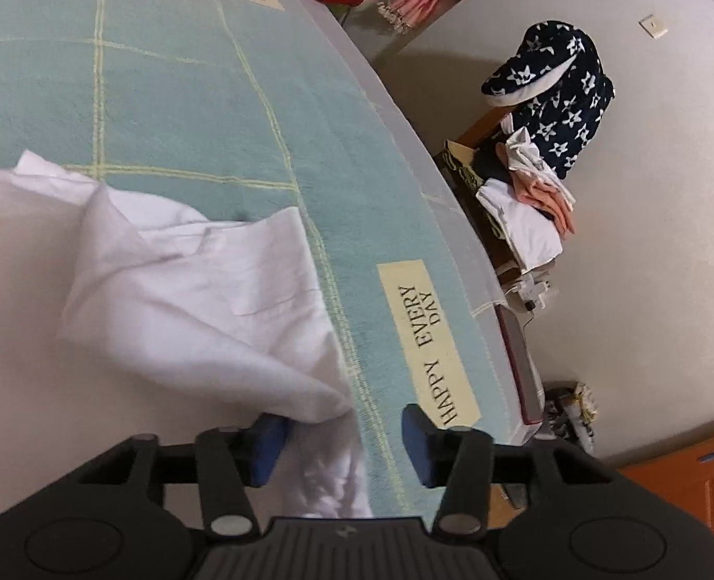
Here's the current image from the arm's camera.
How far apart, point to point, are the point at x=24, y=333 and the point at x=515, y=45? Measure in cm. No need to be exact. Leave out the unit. 165
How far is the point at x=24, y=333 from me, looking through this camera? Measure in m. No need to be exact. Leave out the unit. 0.11
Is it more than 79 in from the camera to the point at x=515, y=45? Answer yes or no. no
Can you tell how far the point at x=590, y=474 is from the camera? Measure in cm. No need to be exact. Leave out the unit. 7
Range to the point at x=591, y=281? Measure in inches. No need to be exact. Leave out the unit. 45
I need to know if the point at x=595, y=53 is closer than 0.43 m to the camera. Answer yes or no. no
